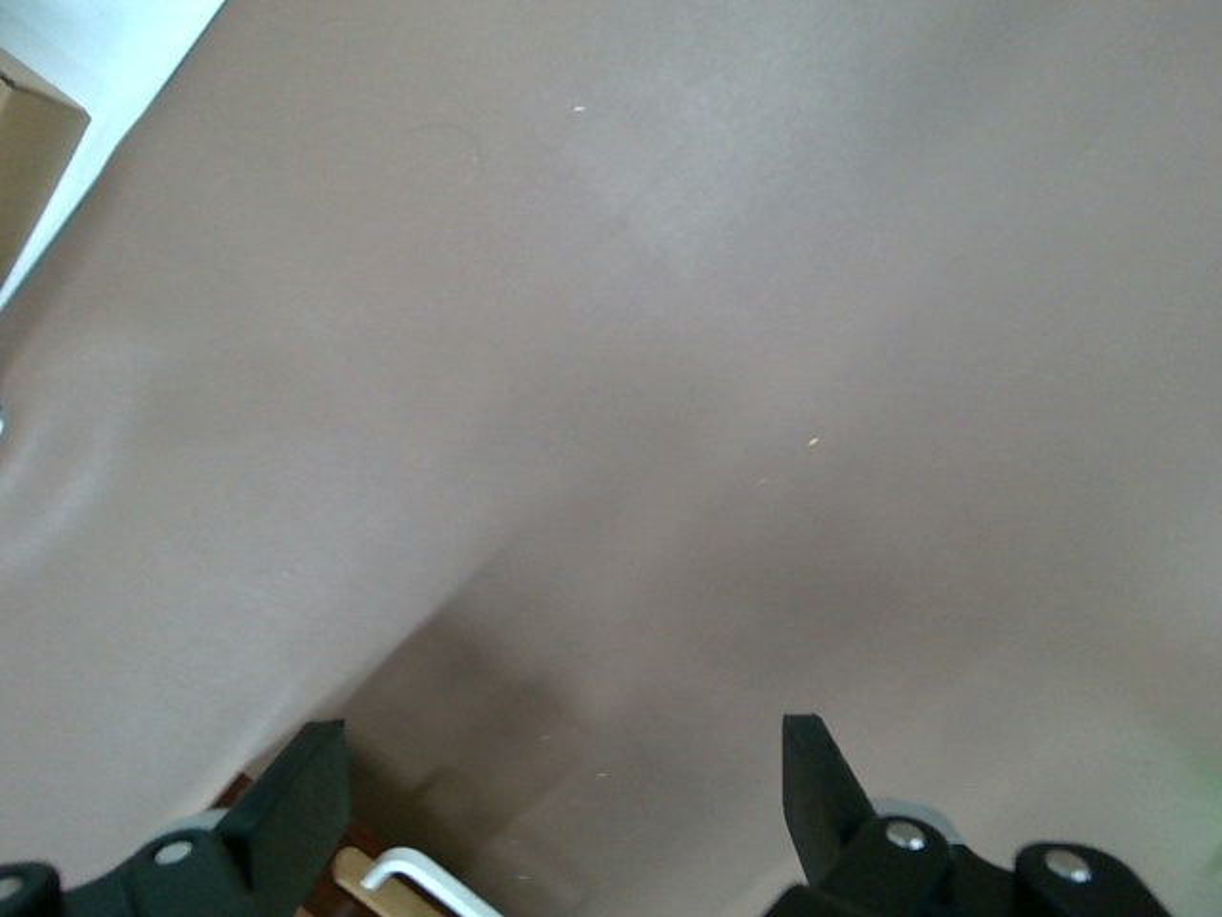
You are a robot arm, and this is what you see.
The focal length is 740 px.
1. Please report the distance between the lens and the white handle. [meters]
0.445
